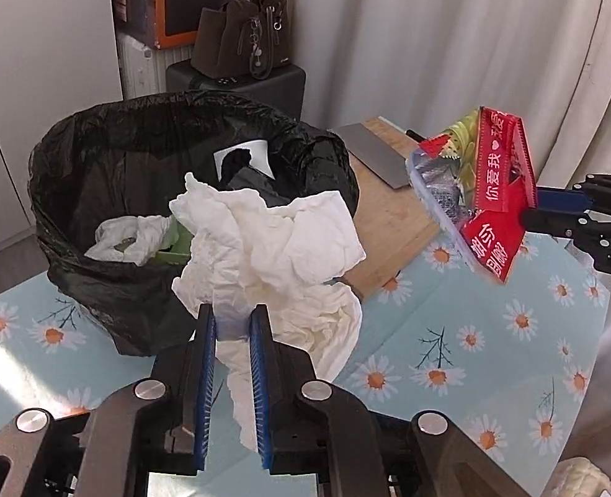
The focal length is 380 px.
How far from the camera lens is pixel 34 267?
45.76 inches

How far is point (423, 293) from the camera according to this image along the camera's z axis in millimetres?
472

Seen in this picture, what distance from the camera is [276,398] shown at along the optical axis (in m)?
0.080

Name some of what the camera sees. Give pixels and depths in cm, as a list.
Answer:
- crumpled white paper tissue (268, 247): 12.7 cm
- black plastic bag (106, 190): 36.8 cm

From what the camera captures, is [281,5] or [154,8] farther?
[281,5]

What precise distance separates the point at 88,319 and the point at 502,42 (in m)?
0.986

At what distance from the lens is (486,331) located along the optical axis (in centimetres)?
44.7

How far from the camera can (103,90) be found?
44.43 inches

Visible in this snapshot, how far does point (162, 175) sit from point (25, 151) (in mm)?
1031

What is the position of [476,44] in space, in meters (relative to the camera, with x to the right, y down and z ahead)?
(0.434, -0.466, 0.757)

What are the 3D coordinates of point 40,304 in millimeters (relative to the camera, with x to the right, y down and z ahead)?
(-297, 70, 356)

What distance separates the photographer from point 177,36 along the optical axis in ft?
3.134

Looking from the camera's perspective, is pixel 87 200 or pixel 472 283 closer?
pixel 87 200

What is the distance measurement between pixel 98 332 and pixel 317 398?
356 mm

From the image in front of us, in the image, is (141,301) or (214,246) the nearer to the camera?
(214,246)

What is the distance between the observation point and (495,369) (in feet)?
1.350

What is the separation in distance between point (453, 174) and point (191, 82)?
0.966 m

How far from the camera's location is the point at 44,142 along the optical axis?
258mm
